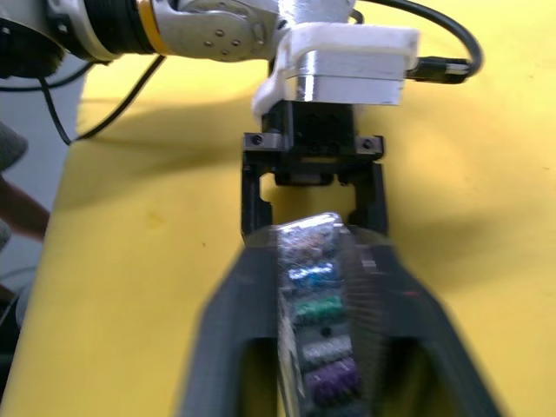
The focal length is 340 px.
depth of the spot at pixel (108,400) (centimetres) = 15.6
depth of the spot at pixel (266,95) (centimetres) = 17.8
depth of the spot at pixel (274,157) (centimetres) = 17.5
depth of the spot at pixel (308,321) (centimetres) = 8.9
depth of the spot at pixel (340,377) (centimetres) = 8.1
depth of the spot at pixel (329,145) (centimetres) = 16.3
